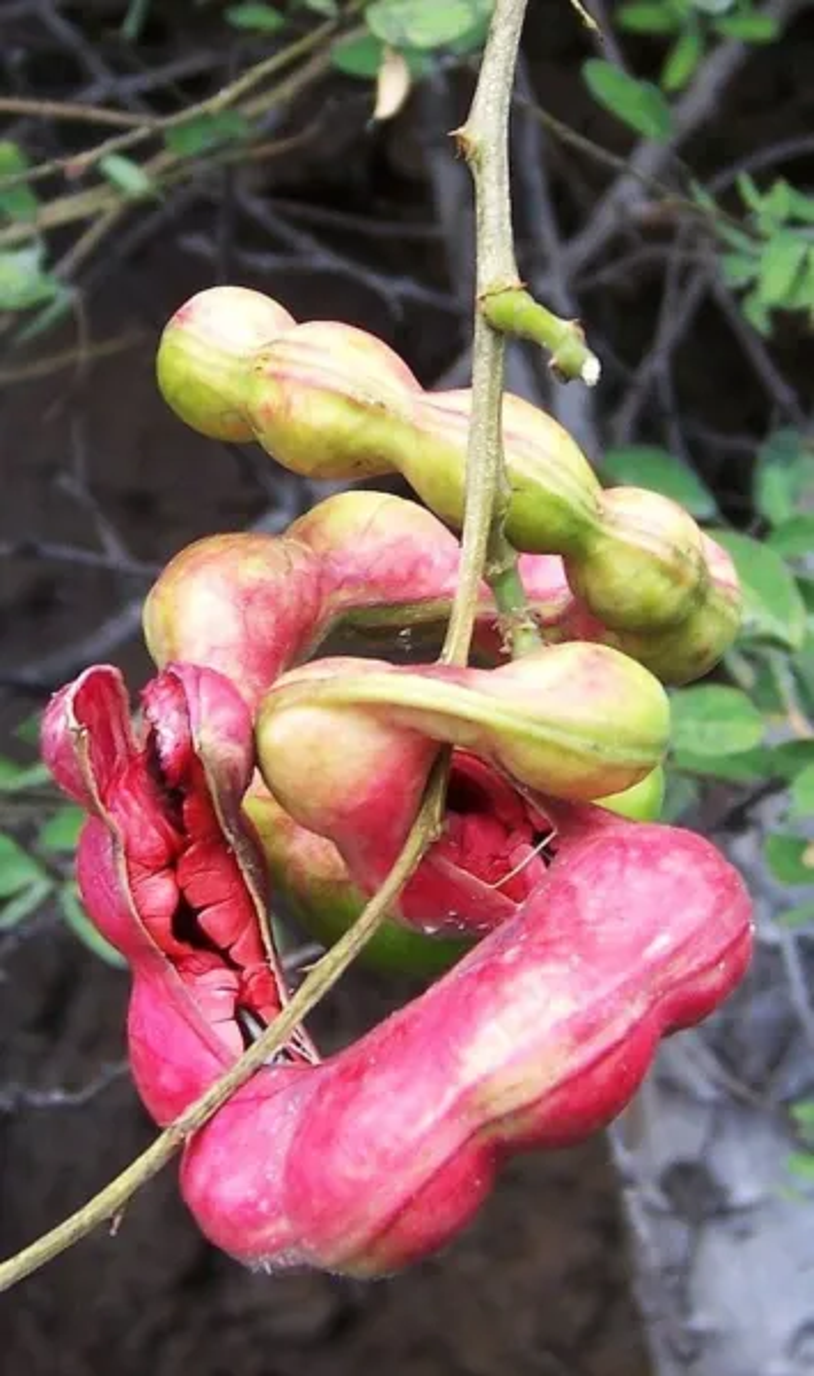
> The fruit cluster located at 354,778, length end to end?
8.2 cm
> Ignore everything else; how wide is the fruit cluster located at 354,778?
5.6 cm
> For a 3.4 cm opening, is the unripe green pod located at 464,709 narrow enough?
Yes
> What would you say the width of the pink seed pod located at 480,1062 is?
1.6 cm
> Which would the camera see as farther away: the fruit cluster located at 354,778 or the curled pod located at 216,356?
The curled pod
